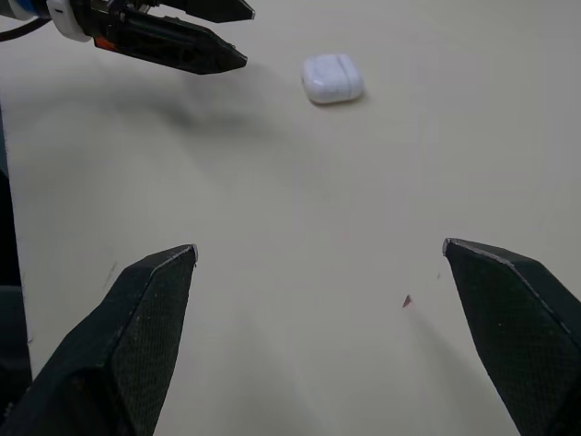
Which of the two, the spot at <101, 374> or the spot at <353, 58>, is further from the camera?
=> The spot at <353, 58>
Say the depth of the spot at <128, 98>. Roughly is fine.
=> Roughly 12 inches
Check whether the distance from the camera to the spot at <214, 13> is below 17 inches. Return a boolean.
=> True
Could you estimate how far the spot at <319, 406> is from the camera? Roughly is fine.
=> Roughly 5 inches
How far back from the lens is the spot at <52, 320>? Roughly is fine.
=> Roughly 7 inches
